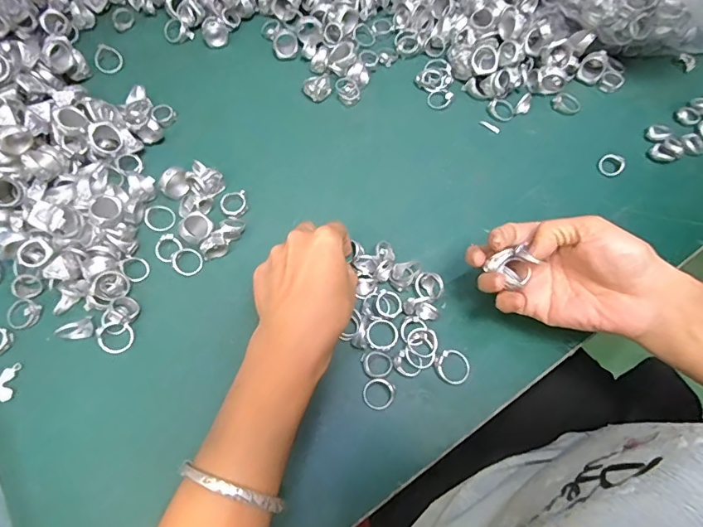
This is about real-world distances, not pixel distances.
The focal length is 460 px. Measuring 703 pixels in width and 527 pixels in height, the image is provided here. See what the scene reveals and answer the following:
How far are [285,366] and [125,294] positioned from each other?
172mm

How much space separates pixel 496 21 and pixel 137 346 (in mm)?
448

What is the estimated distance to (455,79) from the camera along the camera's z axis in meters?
0.470

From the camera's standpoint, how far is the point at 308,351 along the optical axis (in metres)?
0.274

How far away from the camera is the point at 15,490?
0.999ft

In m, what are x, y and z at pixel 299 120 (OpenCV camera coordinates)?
(-0.050, -0.138, 0.448)

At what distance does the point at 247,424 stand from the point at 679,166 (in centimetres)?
44.1

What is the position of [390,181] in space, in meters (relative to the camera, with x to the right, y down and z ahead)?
(0.036, -0.076, 0.426)

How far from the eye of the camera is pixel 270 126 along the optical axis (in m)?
0.443

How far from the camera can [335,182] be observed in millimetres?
418

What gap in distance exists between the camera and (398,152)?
43.9 centimetres

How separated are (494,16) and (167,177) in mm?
355

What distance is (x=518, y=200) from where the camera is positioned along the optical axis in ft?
1.379

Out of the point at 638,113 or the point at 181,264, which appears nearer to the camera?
the point at 181,264

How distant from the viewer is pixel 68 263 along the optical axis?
35.7cm

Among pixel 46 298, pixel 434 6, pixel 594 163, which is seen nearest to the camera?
pixel 46 298

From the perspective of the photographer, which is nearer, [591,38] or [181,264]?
[181,264]

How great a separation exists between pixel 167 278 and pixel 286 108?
0.664 ft

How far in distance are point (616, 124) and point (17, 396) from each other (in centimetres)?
56.6

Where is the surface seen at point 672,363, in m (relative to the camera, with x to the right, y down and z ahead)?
(0.212, 0.066, 0.306)

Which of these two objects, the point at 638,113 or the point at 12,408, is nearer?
the point at 12,408

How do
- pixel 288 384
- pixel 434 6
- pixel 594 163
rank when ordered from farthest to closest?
pixel 434 6
pixel 594 163
pixel 288 384

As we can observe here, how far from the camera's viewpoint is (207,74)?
462mm
